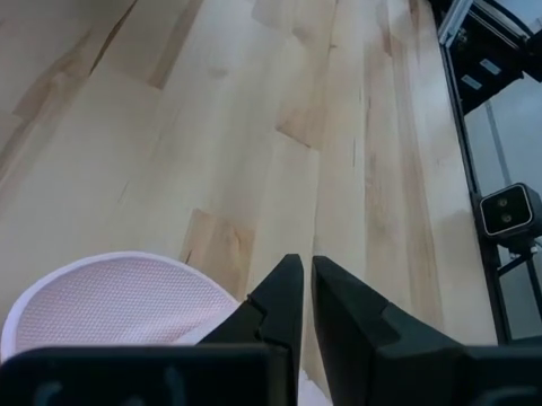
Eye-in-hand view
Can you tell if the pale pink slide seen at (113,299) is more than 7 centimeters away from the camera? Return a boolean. true
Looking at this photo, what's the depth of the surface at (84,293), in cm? 16 centimeters
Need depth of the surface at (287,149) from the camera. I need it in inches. 11 inches
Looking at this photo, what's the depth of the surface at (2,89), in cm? 20 centimeters
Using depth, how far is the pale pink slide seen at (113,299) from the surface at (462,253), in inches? 12 inches
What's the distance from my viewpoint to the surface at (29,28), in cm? 23 centimeters
